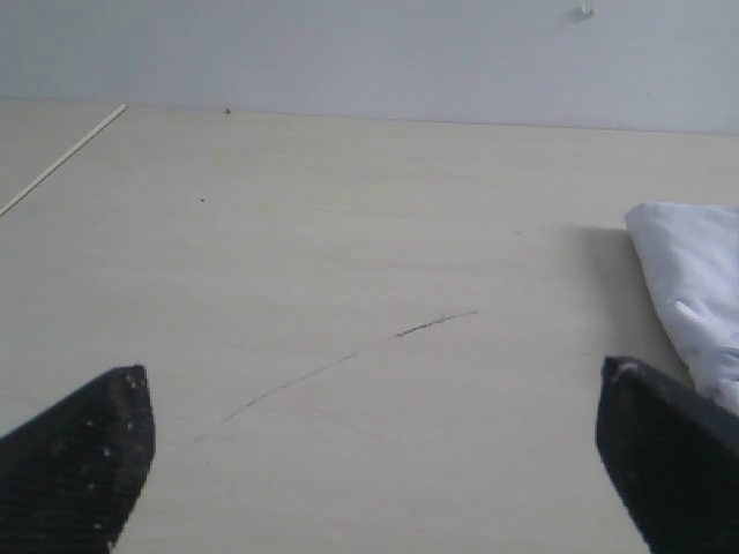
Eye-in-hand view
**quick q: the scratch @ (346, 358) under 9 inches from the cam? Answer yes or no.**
No.

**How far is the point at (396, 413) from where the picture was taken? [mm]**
The point at (396, 413) sits about 325 millimeters away.

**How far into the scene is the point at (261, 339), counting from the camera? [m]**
It's about 0.37 meters away.

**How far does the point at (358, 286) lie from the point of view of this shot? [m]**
0.42 meters.

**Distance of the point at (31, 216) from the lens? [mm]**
Roughly 490 millimeters.

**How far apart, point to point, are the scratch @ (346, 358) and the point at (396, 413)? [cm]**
Looks like 5 centimeters.

